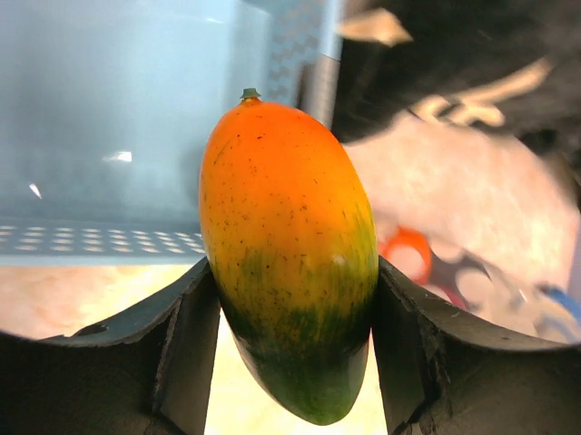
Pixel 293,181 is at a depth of 9.6 cm.
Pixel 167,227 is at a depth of 27.5 cm.
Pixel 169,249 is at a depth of 21.6 cm.
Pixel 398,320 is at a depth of 10.5 cm.
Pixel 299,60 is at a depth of 26.4 cm.
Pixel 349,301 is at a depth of 10.3 cm.
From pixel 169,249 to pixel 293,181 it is 14.5 cm.
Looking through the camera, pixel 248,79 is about 29.6 cm away.
